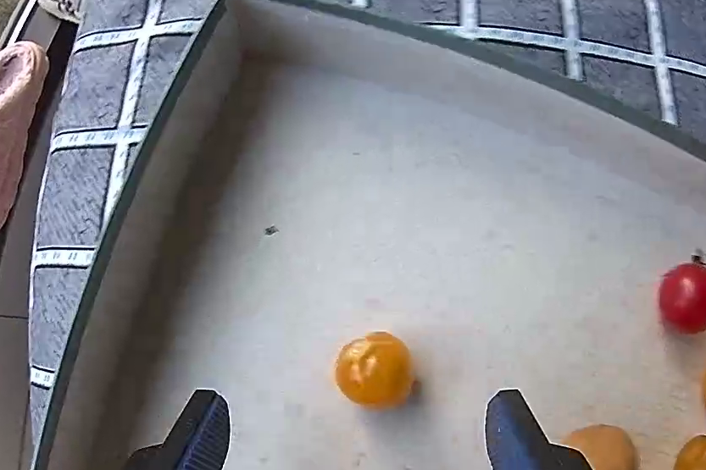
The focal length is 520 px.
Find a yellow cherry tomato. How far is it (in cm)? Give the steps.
Pixel: (373, 372)
Endpoints: (335, 369), (412, 369)
Size in pixels = 412 - 335 = 77 px
True size ≈ 2.1 cm
Depth = focal length × true size / size in pixels = 520 × 2.1 / 77 = 14.2 cm
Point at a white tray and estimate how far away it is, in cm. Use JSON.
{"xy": [340, 173], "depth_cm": 16.1}
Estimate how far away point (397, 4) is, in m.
0.173
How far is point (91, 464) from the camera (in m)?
0.143
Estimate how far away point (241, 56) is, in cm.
16.0
